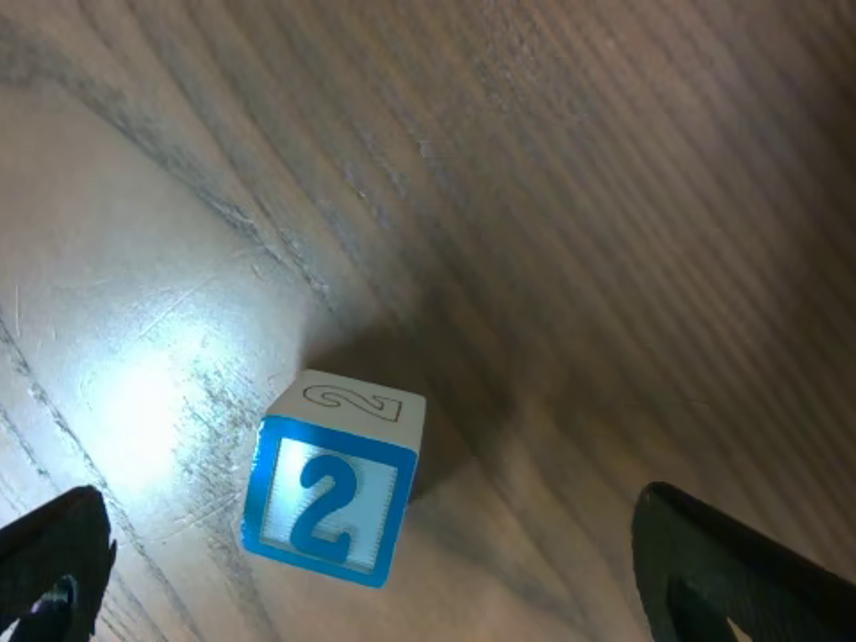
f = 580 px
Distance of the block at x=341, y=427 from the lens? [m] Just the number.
0.104
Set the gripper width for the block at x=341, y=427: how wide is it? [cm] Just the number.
2.9
